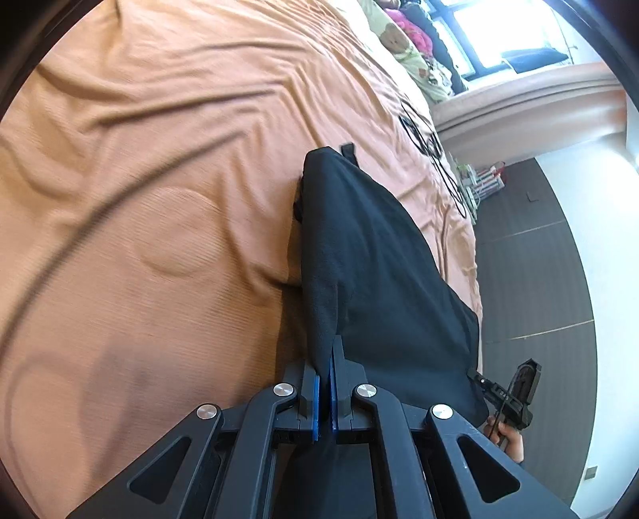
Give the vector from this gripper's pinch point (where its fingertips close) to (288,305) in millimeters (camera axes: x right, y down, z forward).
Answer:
(-21, -17, 22)

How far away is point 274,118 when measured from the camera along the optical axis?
0.18 metres

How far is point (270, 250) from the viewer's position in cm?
14.8

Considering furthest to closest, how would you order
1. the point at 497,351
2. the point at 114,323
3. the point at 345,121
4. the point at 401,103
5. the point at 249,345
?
the point at 497,351, the point at 401,103, the point at 345,121, the point at 249,345, the point at 114,323

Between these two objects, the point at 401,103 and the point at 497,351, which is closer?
the point at 401,103

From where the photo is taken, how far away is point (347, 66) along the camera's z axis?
316 mm

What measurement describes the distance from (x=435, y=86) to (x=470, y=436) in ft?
5.32

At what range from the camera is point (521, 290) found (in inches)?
43.10

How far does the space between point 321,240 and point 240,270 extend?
0.05 metres

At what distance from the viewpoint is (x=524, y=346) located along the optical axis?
3.257ft

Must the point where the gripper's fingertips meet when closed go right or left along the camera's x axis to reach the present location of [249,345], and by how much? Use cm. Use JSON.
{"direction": "left", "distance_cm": 4.0}

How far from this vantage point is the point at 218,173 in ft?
0.43

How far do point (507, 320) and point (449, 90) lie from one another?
4.738 ft

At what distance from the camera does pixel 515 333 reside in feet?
3.47

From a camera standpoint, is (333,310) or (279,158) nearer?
(333,310)

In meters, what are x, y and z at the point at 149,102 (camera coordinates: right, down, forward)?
(-0.108, -0.109, 0.096)

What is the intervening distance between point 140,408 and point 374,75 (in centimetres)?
68.6

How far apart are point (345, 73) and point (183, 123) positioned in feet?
1.05

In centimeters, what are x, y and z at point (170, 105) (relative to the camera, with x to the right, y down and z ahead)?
(-9.7, -11.0, 10.7)

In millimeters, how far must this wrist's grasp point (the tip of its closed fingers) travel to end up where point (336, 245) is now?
54

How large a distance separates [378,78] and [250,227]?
1.887ft

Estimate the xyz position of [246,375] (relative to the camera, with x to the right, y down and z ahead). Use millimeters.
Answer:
(-41, 54, 122)

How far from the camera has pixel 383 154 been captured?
31.6cm

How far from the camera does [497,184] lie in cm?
128.4

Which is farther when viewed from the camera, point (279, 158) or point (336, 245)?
point (279, 158)

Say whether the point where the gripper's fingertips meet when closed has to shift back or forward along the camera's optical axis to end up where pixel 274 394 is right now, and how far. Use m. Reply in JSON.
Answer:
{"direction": "back", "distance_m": 0.055}

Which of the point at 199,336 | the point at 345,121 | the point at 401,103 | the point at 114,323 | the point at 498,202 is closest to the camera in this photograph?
the point at 114,323
